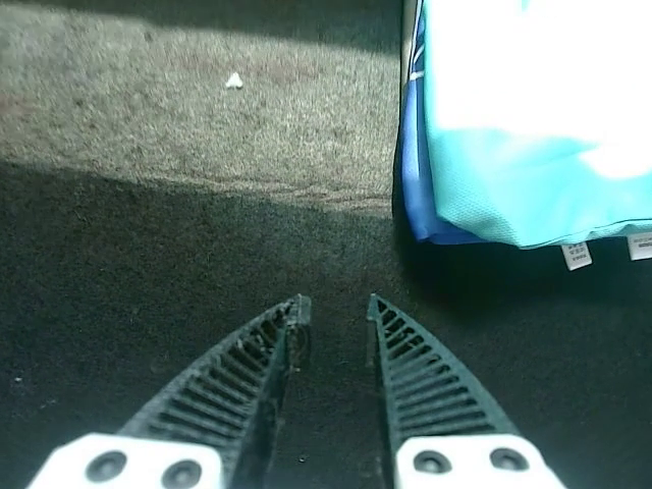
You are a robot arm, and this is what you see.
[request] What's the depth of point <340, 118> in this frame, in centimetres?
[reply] The camera is 29.5 cm from point <340, 118>.
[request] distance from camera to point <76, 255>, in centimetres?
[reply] I'd estimate 27.1 cm.
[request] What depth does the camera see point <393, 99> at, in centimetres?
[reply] Depth: 29.9 cm.
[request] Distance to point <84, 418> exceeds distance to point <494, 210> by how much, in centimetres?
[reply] It's 4.2 cm farther away.
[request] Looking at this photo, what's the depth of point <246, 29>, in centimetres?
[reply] Looks like 29.8 cm.
